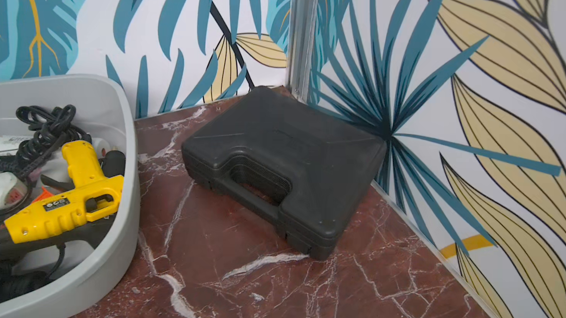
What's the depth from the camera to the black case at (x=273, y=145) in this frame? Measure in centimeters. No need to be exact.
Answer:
35 cm
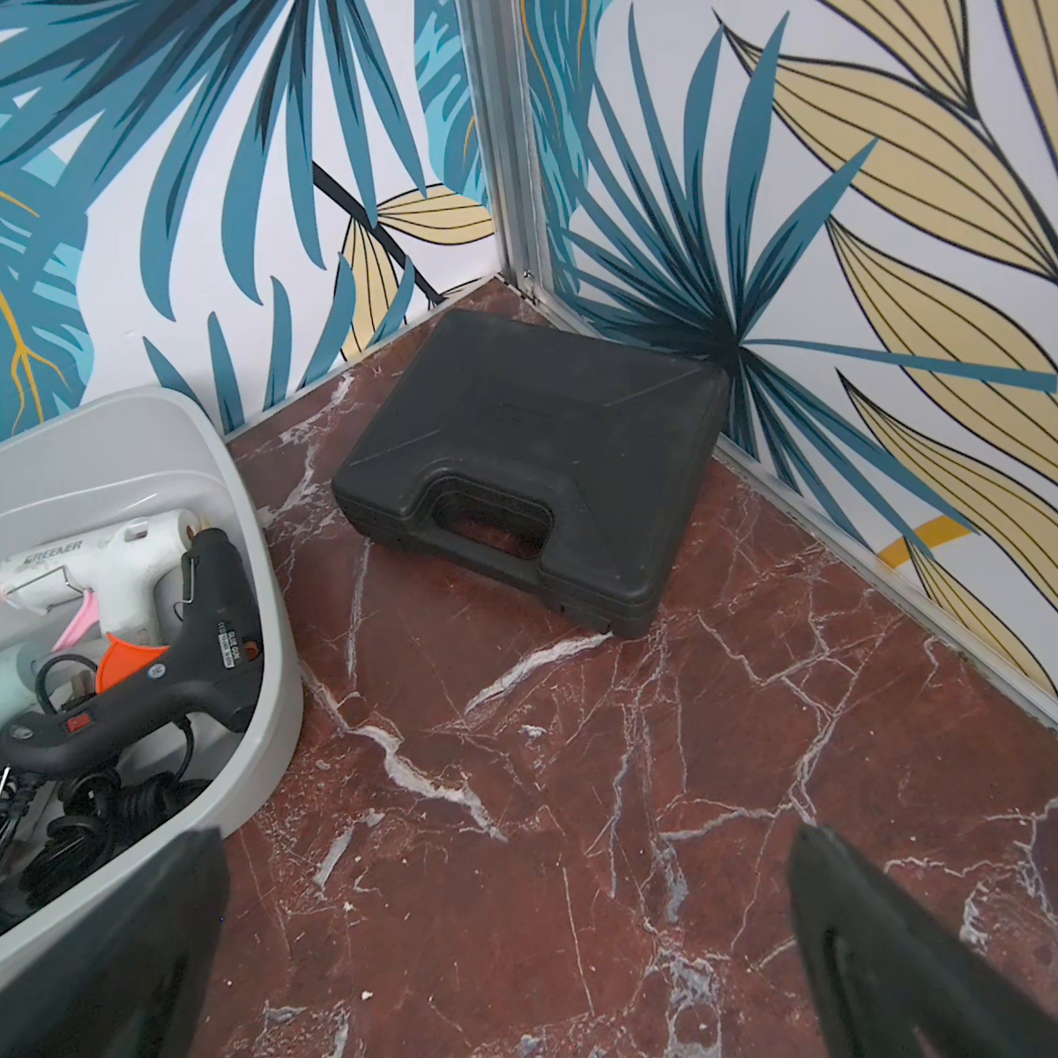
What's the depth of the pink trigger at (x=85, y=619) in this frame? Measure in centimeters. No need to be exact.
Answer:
43 cm
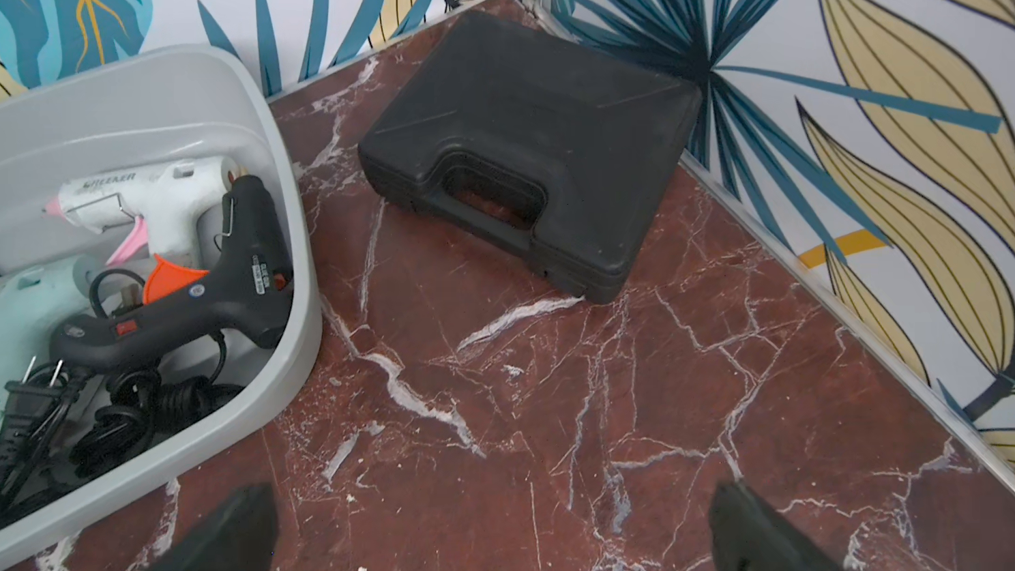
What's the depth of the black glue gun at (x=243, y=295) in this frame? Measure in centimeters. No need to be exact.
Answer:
34 cm
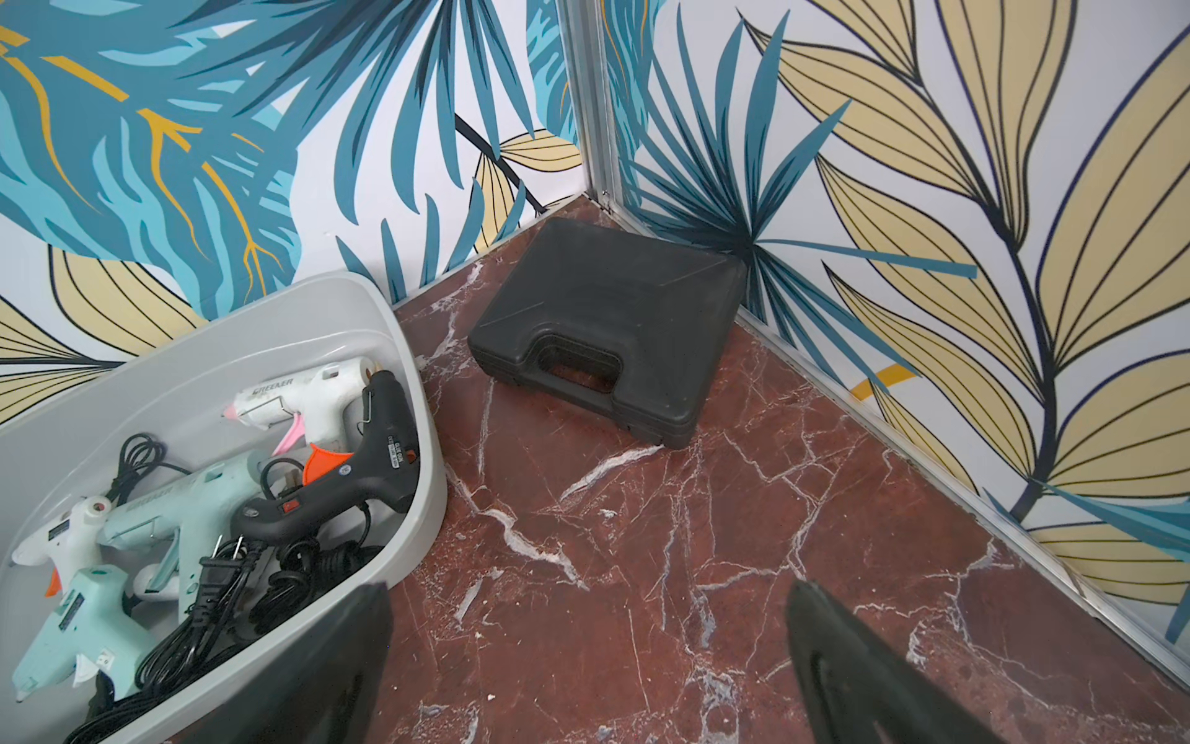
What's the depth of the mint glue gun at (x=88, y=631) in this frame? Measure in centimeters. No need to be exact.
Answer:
32 cm
